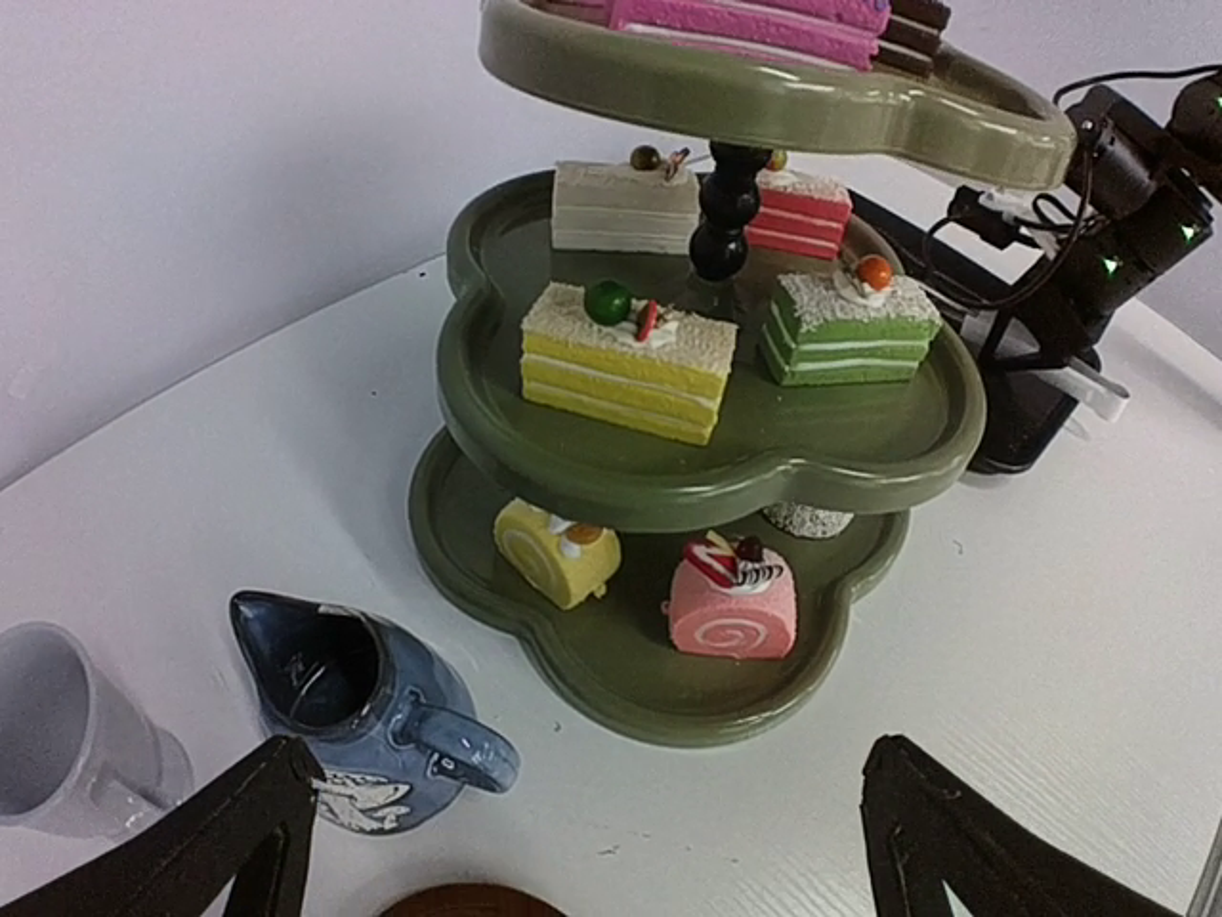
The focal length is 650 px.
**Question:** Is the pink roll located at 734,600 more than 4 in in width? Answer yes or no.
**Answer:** No

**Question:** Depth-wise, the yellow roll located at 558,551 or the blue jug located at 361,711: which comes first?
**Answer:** The blue jug is closer to the camera.

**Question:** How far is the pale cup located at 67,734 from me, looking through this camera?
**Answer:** About 8.3 in from the camera.

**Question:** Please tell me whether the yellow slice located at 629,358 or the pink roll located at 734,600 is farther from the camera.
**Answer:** The pink roll is more distant.

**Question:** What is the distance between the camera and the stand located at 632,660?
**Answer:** Somewhere near 11.5 in.

